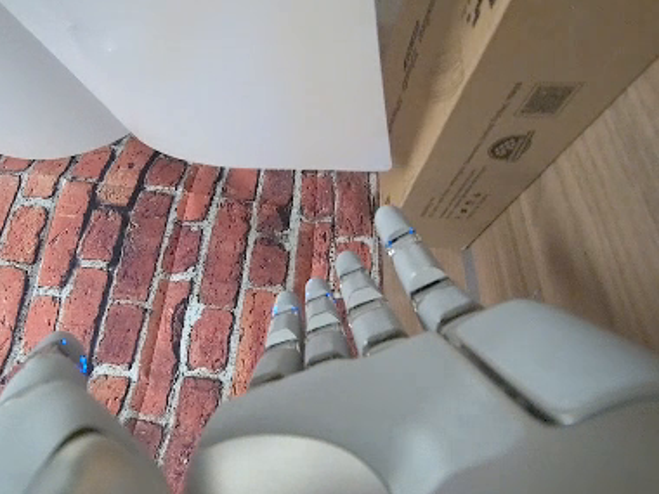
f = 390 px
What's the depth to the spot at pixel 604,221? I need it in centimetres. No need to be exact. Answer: Close to 19 centimetres.
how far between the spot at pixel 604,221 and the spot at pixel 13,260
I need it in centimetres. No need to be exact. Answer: They're about 72 centimetres apart.
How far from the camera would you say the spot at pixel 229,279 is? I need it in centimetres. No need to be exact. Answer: It's 58 centimetres away.
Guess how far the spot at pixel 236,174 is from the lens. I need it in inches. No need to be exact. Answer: Approximately 28 inches.
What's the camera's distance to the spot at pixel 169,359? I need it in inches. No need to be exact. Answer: 20 inches.
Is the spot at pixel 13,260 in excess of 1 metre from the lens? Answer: No.
